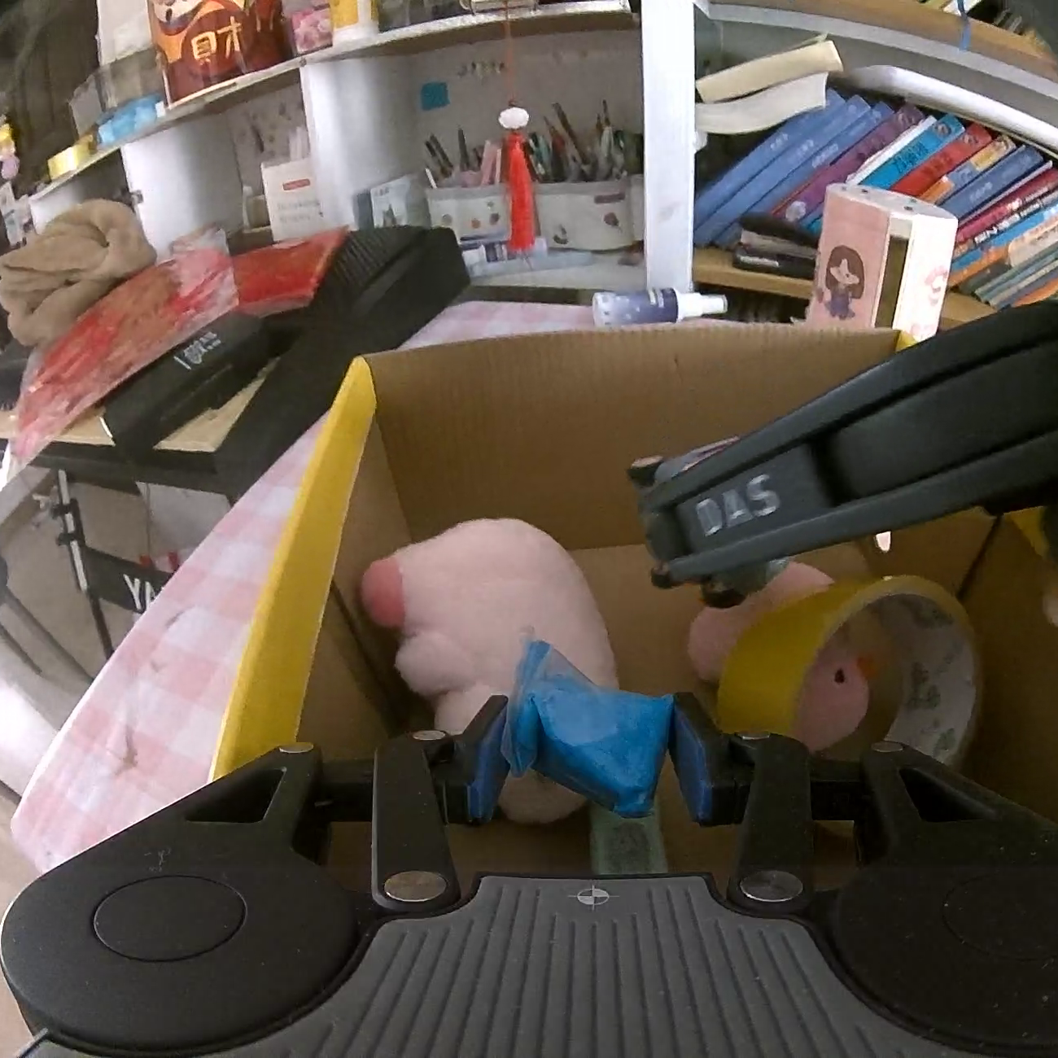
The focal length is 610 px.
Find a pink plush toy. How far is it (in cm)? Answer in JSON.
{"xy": [464, 596], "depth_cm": 18.5}
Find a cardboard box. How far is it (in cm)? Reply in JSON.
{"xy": [532, 427], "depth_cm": 24.5}
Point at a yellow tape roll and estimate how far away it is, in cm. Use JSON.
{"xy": [925, 622], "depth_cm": 18.7}
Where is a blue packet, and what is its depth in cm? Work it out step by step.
Location: (595, 740)
Edges: (509, 700), (663, 759)
Span in the image = sqrt((663 - 509)**2 + (759 - 700)**2) = 165 px
Physical span ~ 3.7 cm
Distance = focal length * physical span / span in the image = 610 * 3.7 / 165 = 13.7 cm
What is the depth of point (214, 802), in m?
0.071
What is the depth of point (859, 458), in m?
0.075
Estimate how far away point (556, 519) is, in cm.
27.9
